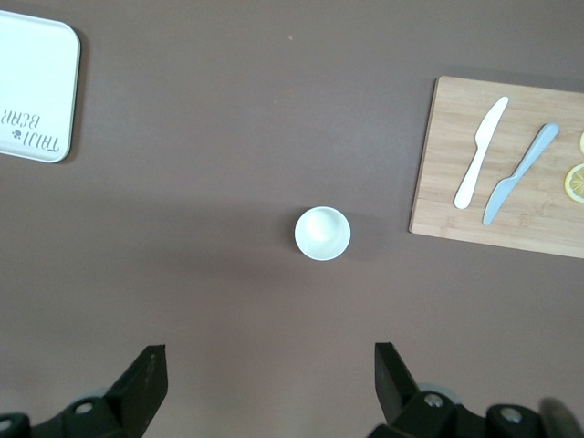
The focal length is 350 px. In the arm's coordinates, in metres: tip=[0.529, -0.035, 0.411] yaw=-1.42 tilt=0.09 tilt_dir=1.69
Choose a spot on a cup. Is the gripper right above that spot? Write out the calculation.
Cup: pixel (323, 230)
Going straight down, the gripper lands at: (305, 231)
Gap right in the picture ≈ 0.026 m
Gap up in the picture ≈ 0.000 m
Picture right, in the arm's axes = (cos(yaw), sin(yaw)) = (cos(-1.42), sin(-1.42)) = (0.150, -0.989)
Picture up, in the arm's axes = (-sin(yaw), cos(yaw)) = (0.989, 0.150)
Move = gap right × picture right + gap up × picture up = 0.026 × (0.150, -0.989) + 0.000 × (0.989, 0.150) = (0.004, -0.026) m
Target = tip + move = (0.529, -0.035) + (0.004, -0.026) = (0.533, -0.061) m
Distance to move = √(0.004² + (-0.026)²) = 0.026 m
Lined up (within 0.02 m)? 0.026 ≥ 0.02, so no
